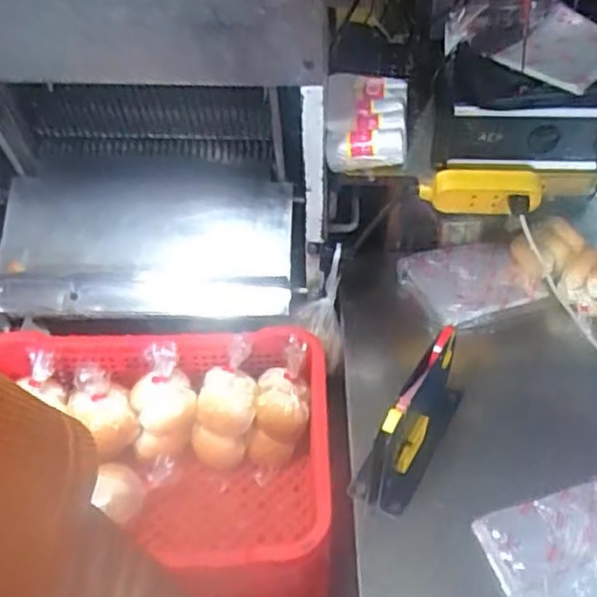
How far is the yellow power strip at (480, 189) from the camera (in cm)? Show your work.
Endpoints: (417, 191), (543, 191)
Real span ≈ 17.5 cm
Span in pixels = 543 − 417 = 126 px
Focal length ≈ 670 px
Distance = focal length × real span / span in pixels = 670 × 17.5 / 126 = 93.1 cm
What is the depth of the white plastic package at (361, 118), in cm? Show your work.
Endpoints: (361, 75), (361, 173)
Real span ≈ 14.0 cm
Span in pixels = 173 − 75 = 98 px
Distance = focal length × real span / span in pixels = 670 × 14.0 / 98 = 95.7 cm
